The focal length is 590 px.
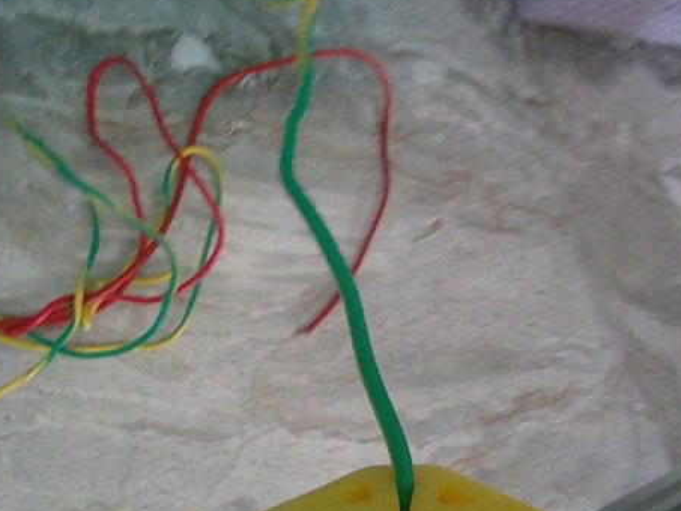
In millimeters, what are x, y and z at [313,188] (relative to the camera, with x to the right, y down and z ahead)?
(-13, -33, 301)

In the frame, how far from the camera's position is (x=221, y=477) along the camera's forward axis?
0.265 m

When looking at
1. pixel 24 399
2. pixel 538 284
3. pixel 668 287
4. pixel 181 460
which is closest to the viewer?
pixel 24 399

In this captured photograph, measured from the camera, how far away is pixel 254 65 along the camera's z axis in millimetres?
294

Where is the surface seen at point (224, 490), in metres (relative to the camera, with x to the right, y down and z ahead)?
(-0.052, 0.105, 0.265)

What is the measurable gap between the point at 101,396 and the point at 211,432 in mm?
49

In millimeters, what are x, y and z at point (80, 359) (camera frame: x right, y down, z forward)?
(-105, 43, 247)

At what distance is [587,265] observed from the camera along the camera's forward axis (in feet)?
1.254

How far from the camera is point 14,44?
0.251 metres

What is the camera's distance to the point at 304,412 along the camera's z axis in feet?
0.936

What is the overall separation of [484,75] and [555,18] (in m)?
0.066

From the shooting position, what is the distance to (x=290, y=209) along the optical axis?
294mm

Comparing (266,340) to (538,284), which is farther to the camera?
(538,284)

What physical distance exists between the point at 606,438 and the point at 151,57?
0.349 m

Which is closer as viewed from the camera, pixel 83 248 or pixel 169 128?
pixel 83 248

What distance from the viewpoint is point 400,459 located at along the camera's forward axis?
0.278 ft

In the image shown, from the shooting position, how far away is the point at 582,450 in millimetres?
363

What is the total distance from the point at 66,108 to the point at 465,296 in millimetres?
218

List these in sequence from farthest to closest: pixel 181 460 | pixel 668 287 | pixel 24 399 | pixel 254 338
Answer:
pixel 668 287, pixel 254 338, pixel 181 460, pixel 24 399

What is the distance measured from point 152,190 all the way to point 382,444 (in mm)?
167

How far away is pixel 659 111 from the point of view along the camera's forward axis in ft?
1.429

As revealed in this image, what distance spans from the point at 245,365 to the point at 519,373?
0.553ft

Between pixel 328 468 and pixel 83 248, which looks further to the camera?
pixel 328 468
